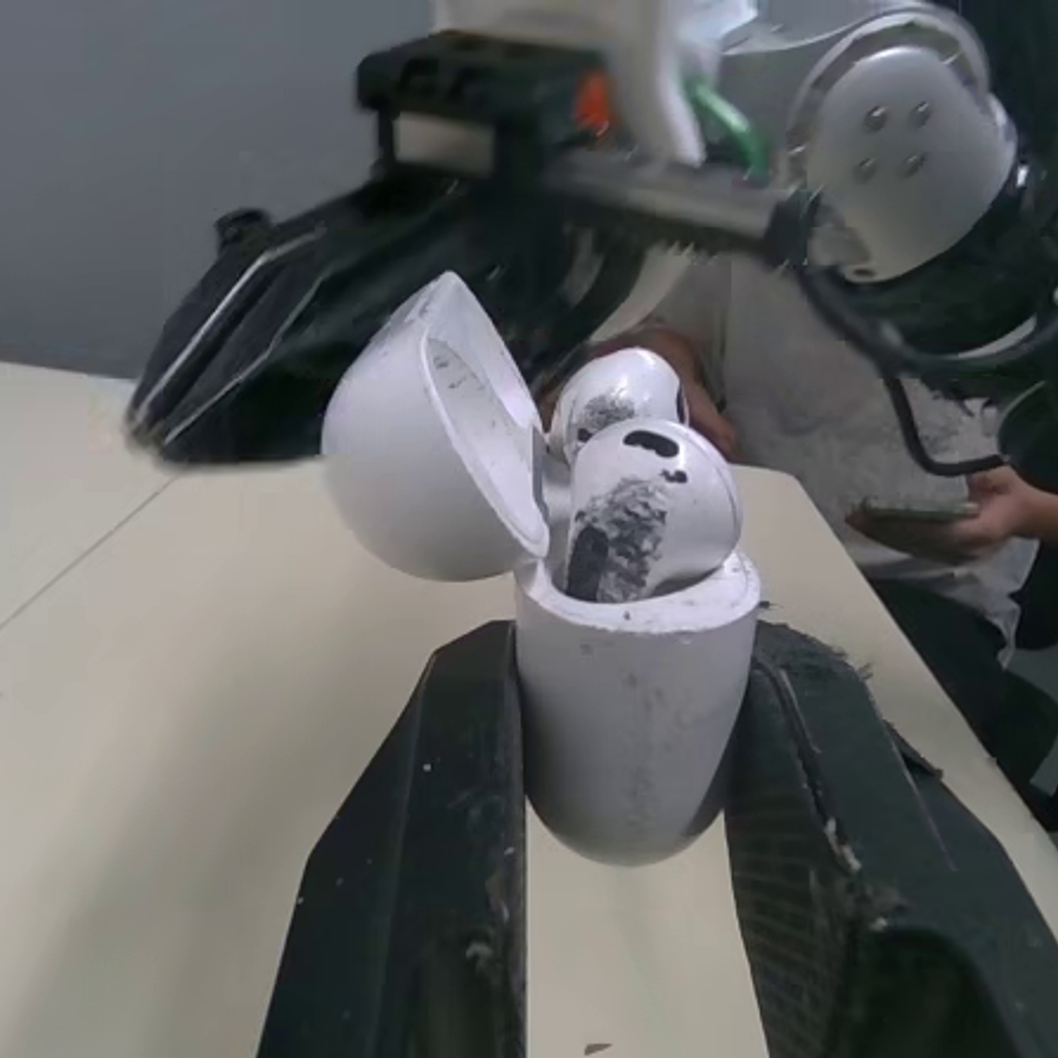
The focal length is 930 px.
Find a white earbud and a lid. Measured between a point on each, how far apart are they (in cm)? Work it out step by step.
White earbud: pixel (654, 526), depth: about 7.1 cm
Lid: pixel (434, 448), depth: about 7.3 cm
Offset in the image plane: about 1.8 cm
Depth offset = 7.3 - 7.1 = 0.2 cm
Distance = sqrt(offset in the image plane^2 + depth offset^2) = sqrt(1.8^2 + 0.2^2) = 1.8 cm
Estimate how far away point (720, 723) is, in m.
0.077
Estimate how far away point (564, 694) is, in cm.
7.6
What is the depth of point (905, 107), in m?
0.211
